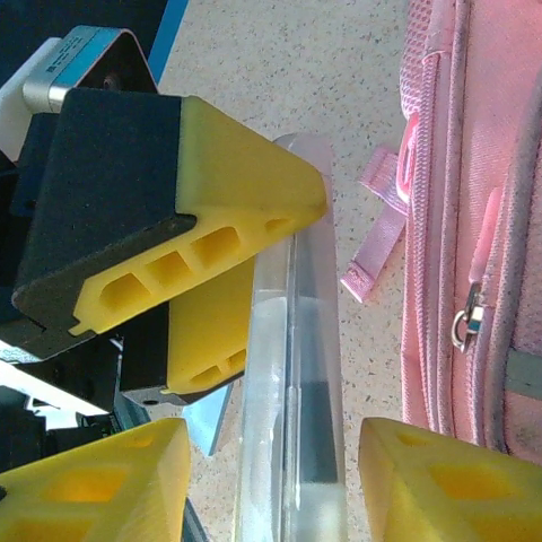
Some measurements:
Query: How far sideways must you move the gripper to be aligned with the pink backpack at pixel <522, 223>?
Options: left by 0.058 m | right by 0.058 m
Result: right by 0.058 m
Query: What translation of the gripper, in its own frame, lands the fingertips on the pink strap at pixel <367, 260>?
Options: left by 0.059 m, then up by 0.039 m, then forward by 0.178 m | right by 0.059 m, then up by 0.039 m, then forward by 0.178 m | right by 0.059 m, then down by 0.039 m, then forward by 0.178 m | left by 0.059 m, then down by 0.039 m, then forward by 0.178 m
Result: right by 0.059 m, then down by 0.039 m, then forward by 0.178 m
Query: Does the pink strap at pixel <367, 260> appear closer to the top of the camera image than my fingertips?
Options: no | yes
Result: yes
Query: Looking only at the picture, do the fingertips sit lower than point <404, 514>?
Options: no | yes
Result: no
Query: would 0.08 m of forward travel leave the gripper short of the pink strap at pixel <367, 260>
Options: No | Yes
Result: Yes
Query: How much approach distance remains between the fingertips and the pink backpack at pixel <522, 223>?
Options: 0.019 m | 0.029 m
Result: 0.029 m
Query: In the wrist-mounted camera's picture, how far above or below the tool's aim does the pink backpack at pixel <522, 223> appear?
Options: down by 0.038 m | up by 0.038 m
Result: up by 0.038 m
